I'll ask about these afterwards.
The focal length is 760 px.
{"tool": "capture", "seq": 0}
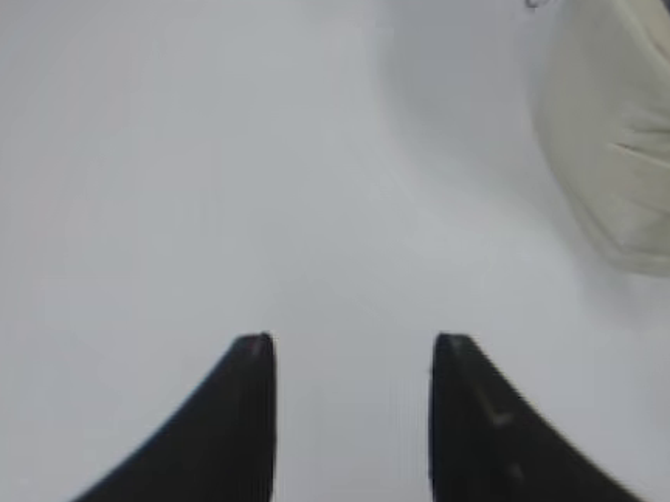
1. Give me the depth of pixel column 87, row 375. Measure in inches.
15.4 inches.
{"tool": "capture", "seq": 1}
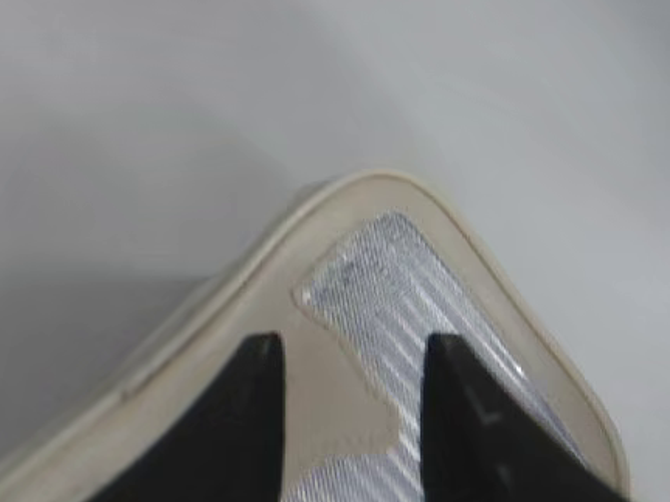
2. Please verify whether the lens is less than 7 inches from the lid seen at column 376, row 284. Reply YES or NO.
NO.
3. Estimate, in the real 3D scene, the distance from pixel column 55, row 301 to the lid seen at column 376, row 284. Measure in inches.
6.5 inches.
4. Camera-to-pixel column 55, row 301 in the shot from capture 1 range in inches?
12.9 inches.
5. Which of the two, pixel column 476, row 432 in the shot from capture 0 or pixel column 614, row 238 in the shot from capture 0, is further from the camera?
Pixel column 614, row 238 in the shot from capture 0.
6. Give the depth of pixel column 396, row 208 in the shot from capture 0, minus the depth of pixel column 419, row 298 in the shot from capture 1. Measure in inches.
8.5 inches.
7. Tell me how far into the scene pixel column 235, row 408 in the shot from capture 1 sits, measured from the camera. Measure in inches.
3.7 inches.
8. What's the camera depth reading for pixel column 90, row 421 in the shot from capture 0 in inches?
14.9 inches.
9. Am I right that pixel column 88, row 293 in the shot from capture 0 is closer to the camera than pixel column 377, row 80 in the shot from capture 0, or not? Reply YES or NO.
YES.
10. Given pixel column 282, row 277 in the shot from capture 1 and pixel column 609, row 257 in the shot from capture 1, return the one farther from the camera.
Pixel column 609, row 257 in the shot from capture 1.
